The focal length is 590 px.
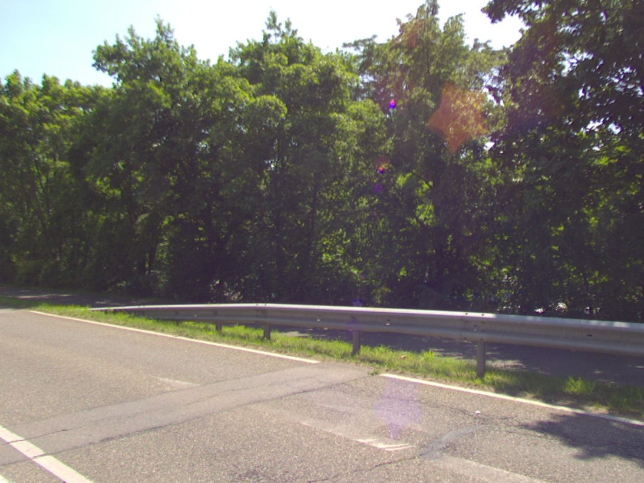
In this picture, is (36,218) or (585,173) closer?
(585,173)

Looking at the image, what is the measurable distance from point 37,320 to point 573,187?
435 inches

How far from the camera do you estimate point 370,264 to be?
17902mm

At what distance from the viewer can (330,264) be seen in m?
17.1

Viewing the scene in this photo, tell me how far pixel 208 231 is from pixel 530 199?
40.7 feet

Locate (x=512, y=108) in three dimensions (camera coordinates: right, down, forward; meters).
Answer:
(4.11, -2.78, 12.37)

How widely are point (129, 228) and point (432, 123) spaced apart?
14472 millimetres

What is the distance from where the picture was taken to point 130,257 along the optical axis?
24.7m

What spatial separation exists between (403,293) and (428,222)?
1.85 m

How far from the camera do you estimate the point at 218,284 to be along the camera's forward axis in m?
20.9

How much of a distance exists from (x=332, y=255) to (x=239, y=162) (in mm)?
4542

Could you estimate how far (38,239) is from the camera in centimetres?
3748

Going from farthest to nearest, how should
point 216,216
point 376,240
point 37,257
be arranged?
point 37,257 > point 216,216 > point 376,240

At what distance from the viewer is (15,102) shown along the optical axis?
29485 millimetres

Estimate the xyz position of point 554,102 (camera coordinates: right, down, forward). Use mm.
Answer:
(4827, -2799, 11891)

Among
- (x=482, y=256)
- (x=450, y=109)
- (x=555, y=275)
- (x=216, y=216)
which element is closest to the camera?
(x=555, y=275)

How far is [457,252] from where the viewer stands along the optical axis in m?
15.0

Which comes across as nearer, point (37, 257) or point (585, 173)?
point (585, 173)

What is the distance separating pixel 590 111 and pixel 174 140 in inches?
548

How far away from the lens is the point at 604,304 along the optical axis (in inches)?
433

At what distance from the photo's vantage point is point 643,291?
33.5 feet

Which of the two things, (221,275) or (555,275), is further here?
(221,275)

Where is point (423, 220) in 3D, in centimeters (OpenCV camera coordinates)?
(260, -51, 1477)
